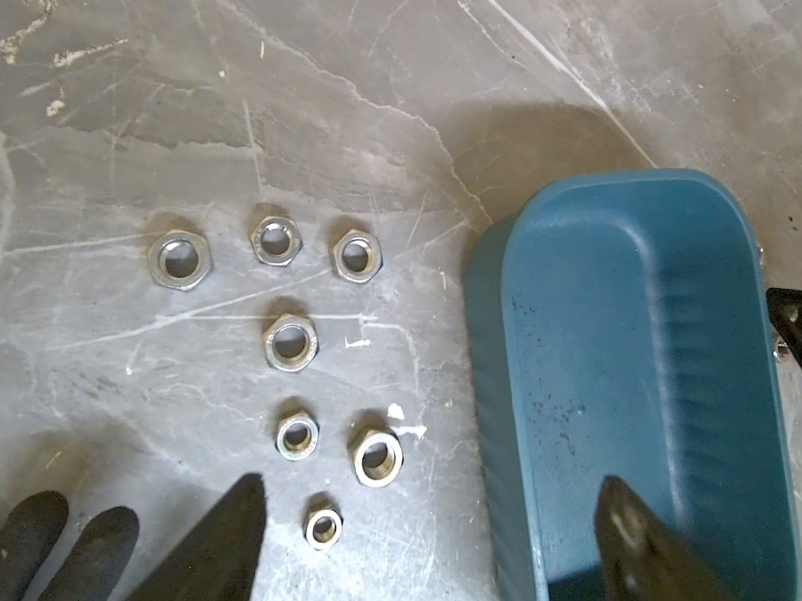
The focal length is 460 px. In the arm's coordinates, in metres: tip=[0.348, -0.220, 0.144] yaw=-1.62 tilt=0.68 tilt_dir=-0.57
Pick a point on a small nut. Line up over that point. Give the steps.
Small nut: pixel (290, 335)
Spot straight below the gripper: (316, 382)
Error right in the image ≈ -0.013 m
Error up in the image ≈ 0.022 m
Image right, in the arm's axes = (cos(yaw), sin(yaw)) = (cos(-1.62), sin(-1.62)) = (-0.049, -0.999)
Image up, in the arm's axes = (-sin(yaw), cos(yaw)) = (0.999, -0.049)
Move = error right × image right + error up × image up = -0.013 × (-0.049, -0.999) + 0.022 × (0.999, -0.049) = (0.023, 0.012) m
New position = tip + move = (0.348, -0.220) + (0.023, 0.012) = (0.371, -0.208) m
Distance to move = √(0.023² + 0.012²) = 0.026 m
Lined up already (within 0.02 m)? 0.026 ≥ 0.02, so no
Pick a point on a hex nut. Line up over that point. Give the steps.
Hex nut: pixel (376, 474)
Spot straight below the gripper: (316, 382)
Error right in the image ≈ 0.029 m
Error up in the image ≈ -0.043 m
Image right, in the arm's axes = (cos(yaw), sin(yaw)) = (cos(-1.62), sin(-1.62)) = (-0.049, -0.999)
Image up, in the arm's axes = (-sin(yaw), cos(yaw)) = (0.999, -0.049)
Move = error right × image right + error up × image up = 0.029 × (-0.049, -0.999) + (-0.043) × (0.999, -0.049) = (-0.044, -0.027) m
New position = tip + move = (0.348, -0.220) + (-0.044, -0.027) = (0.304, -0.247) m
Distance to move = √((-0.044)² + (-0.027)²) = 0.052 m
Lined up already (within 0.02 m)? 0.052 ≥ 0.02, so no
